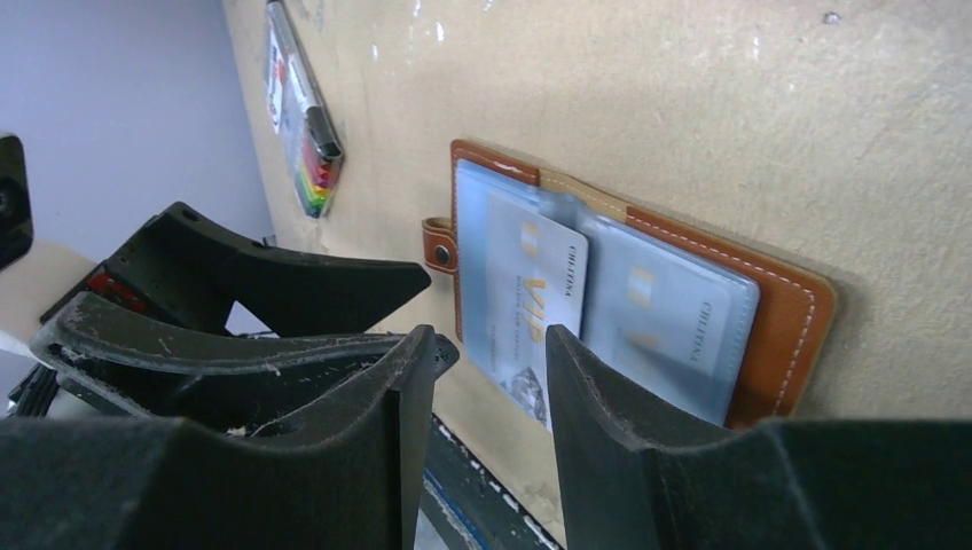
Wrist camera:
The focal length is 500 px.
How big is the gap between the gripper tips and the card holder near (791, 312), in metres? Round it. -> 0.08
